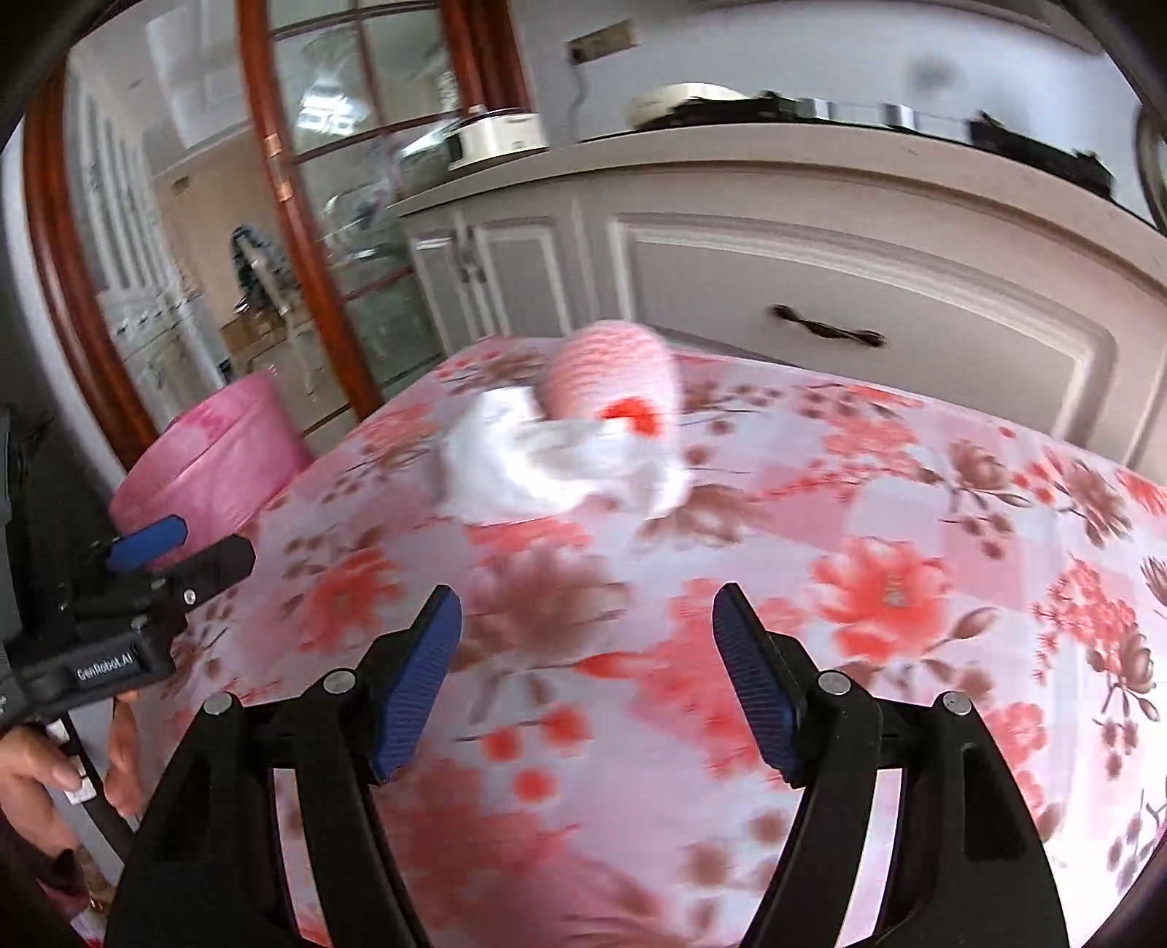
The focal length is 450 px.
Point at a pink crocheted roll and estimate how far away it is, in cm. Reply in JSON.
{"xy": [613, 370], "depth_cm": 23.5}
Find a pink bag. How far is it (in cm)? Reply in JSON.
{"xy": [233, 452], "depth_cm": 28.7}
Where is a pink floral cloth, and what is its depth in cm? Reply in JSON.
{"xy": [589, 795], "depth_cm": 13.4}
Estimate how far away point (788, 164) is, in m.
0.316
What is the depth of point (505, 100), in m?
1.098
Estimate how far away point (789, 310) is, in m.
0.423
